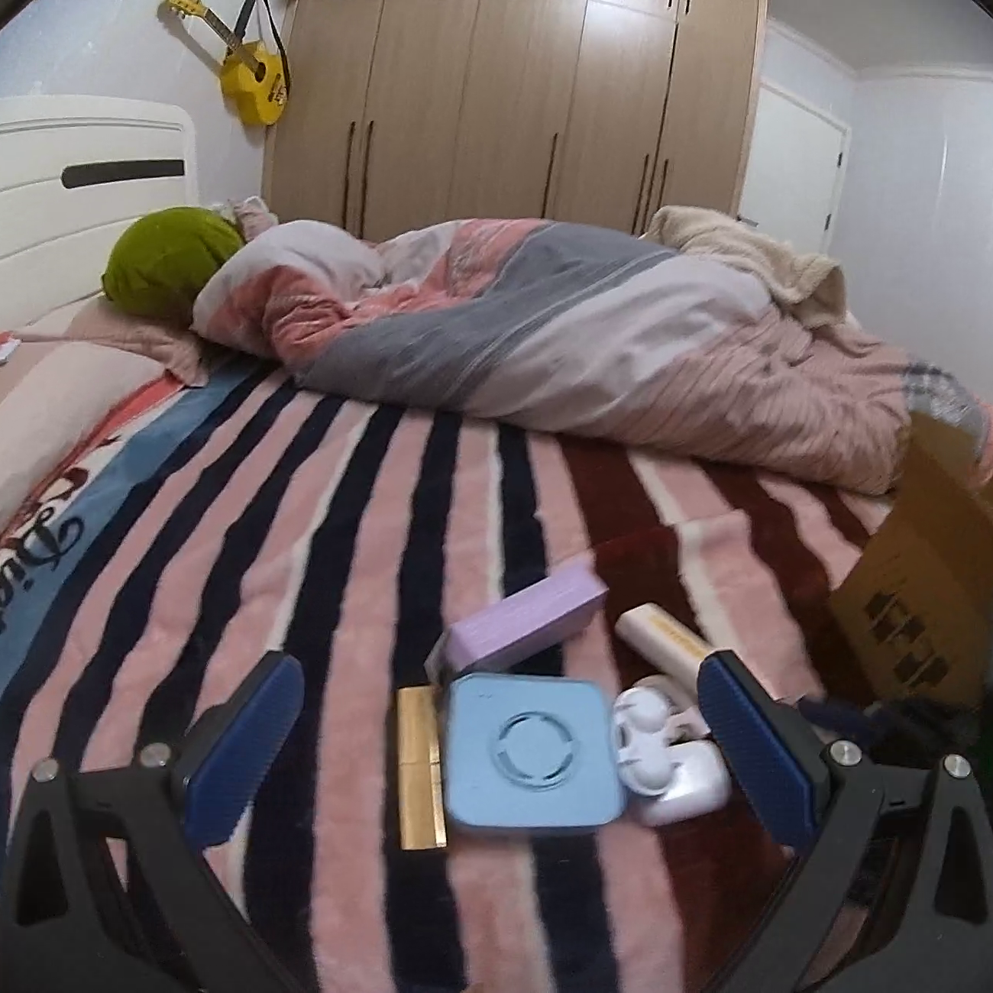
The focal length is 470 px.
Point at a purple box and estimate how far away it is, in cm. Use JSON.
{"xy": [525, 619], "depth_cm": 23.9}
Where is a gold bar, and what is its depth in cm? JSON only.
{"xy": [419, 768], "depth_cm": 19.6}
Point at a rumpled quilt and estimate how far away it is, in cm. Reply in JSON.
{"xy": [564, 321], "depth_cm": 46.5}
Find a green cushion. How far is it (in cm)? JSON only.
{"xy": [167, 259], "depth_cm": 45.9}
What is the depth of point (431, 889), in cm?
15.8
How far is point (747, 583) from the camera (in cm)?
32.6
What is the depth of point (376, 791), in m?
0.19
